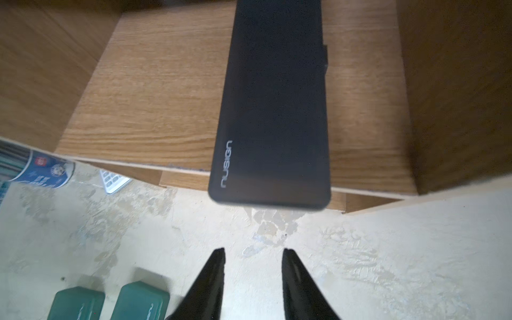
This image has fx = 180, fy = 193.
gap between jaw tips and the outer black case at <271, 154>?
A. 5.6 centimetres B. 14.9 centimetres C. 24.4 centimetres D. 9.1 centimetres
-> A
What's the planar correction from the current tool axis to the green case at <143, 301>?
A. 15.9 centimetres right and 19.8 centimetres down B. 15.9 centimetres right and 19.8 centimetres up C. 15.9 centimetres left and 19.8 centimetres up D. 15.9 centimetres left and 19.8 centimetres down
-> D
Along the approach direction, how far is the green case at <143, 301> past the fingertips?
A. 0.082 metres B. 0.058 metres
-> A
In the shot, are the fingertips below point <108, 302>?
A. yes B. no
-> B
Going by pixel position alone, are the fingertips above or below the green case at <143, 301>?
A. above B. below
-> A
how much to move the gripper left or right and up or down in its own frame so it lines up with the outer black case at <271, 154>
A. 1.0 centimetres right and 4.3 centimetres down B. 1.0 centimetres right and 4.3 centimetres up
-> B
